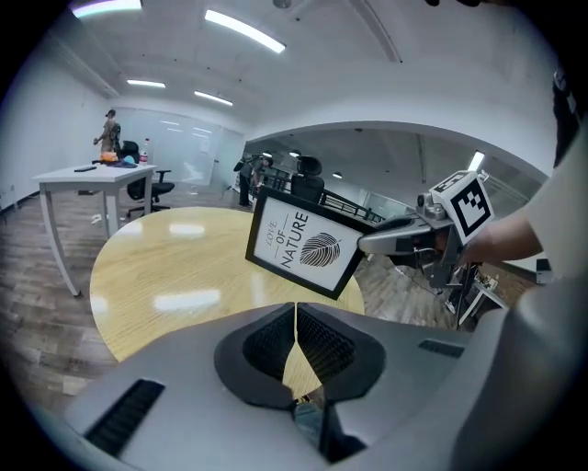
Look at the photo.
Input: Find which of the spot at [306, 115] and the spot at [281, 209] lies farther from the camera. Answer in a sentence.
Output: Out of the spot at [306, 115] and the spot at [281, 209], the one further from the camera is the spot at [306, 115].
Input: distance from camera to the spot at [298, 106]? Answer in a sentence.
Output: From the viewpoint of this photo, the spot at [298, 106] is 261.5 centimetres away.
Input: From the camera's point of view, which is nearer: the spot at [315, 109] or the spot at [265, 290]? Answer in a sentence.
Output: Out of the spot at [315, 109] and the spot at [265, 290], closest to the camera is the spot at [265, 290].
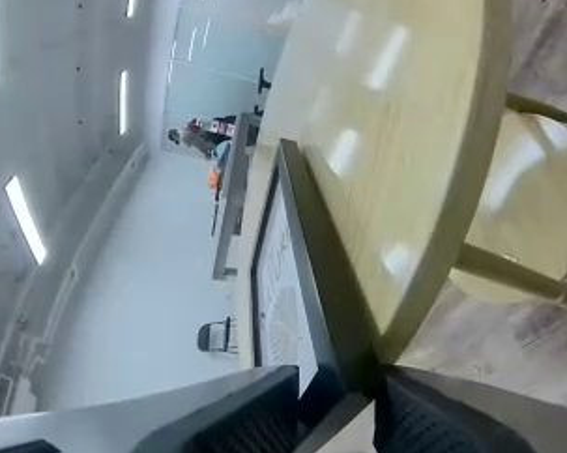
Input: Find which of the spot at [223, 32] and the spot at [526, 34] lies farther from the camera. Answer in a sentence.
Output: Out of the spot at [223, 32] and the spot at [526, 34], the one further from the camera is the spot at [223, 32].
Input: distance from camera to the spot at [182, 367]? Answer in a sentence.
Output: From the viewpoint of this photo, the spot at [182, 367] is 396.2 centimetres away.
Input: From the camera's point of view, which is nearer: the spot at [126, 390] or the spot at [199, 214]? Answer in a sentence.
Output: Out of the spot at [126, 390] and the spot at [199, 214], closest to the camera is the spot at [126, 390].
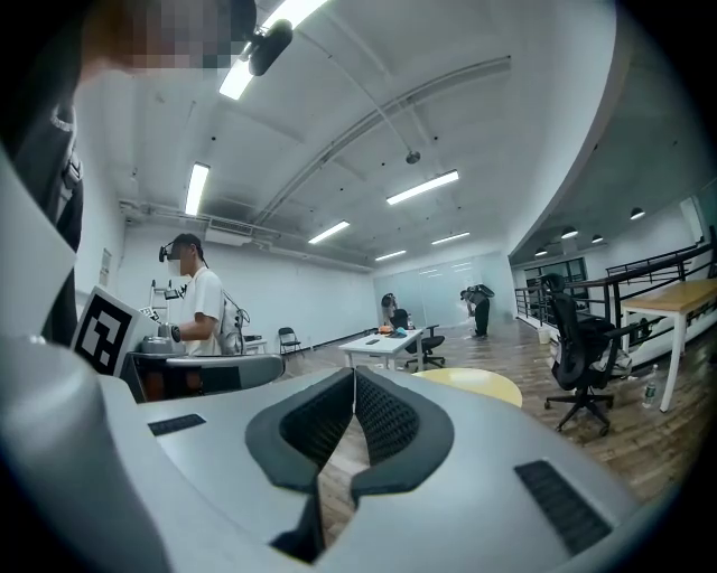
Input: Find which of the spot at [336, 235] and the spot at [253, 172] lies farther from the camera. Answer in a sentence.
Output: Out of the spot at [336, 235] and the spot at [253, 172], the one further from the camera is the spot at [336, 235].
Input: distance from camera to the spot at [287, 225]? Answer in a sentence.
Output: From the viewpoint of this photo, the spot at [287, 225] is 466.9 centimetres away.
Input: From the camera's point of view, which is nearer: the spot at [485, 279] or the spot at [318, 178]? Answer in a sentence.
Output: Out of the spot at [485, 279] and the spot at [318, 178], closest to the camera is the spot at [318, 178].
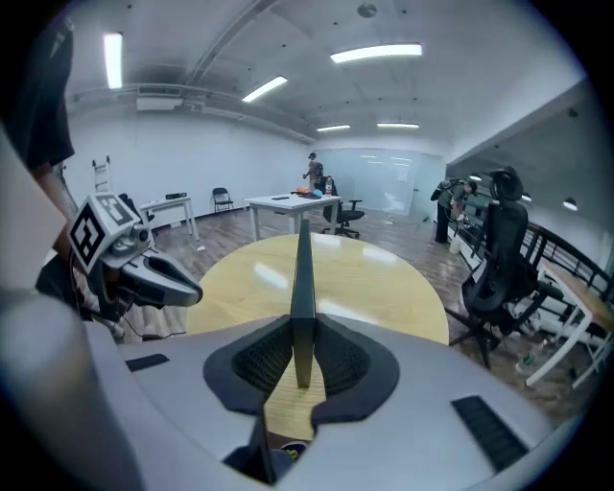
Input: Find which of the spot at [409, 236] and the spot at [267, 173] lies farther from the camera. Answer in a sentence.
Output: Out of the spot at [409, 236] and the spot at [267, 173], the one further from the camera is the spot at [267, 173].
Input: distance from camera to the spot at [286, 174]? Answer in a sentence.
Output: From the viewpoint of this photo, the spot at [286, 174] is 552.0 centimetres away.
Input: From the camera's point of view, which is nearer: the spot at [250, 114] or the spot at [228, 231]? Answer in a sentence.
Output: Out of the spot at [250, 114] and the spot at [228, 231], closest to the camera is the spot at [228, 231].
